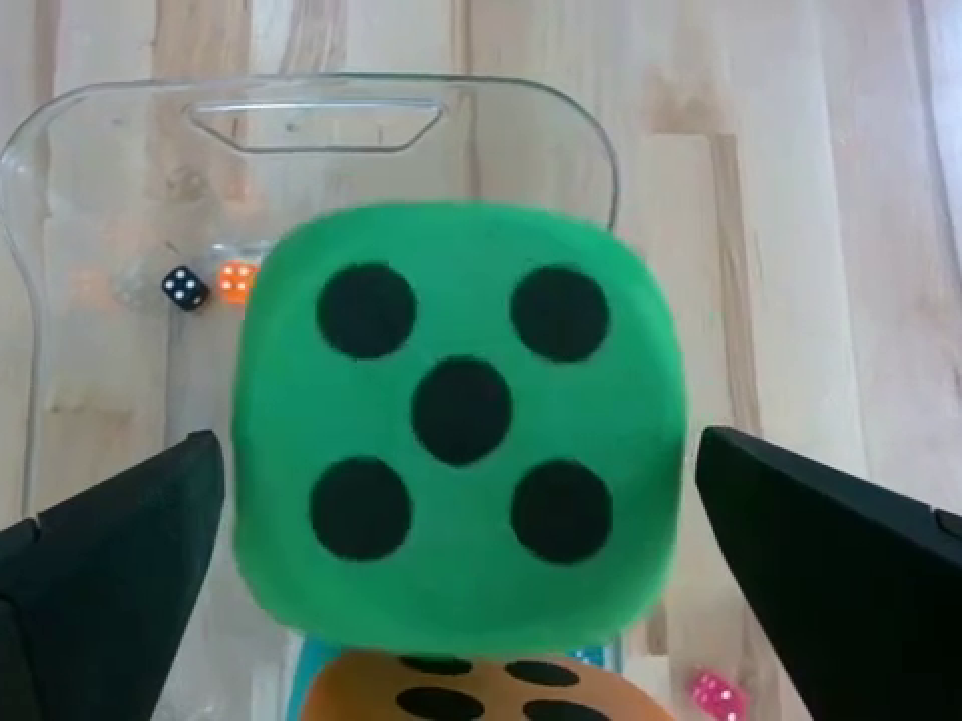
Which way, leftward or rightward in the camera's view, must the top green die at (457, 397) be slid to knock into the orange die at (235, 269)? leftward
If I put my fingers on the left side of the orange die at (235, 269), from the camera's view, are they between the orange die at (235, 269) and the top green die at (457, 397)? no
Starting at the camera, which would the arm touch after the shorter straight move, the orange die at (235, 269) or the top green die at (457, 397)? the top green die
